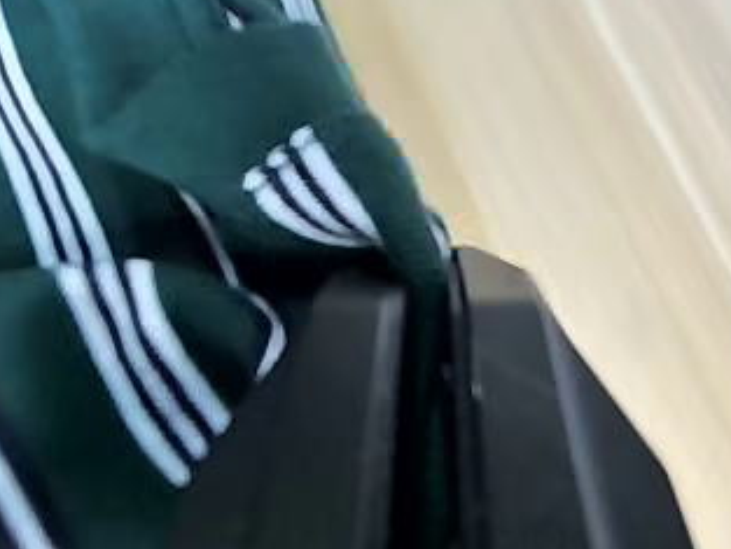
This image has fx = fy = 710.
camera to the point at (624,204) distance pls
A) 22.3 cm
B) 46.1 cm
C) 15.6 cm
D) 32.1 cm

D) 32.1 cm

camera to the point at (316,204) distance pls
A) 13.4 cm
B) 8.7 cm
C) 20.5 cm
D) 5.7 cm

B) 8.7 cm

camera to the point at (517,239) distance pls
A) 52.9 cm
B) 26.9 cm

B) 26.9 cm

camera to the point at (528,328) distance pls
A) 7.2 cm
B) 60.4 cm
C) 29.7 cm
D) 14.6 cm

A) 7.2 cm

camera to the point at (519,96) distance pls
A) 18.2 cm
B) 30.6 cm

B) 30.6 cm

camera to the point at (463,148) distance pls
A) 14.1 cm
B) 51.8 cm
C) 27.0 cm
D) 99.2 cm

C) 27.0 cm

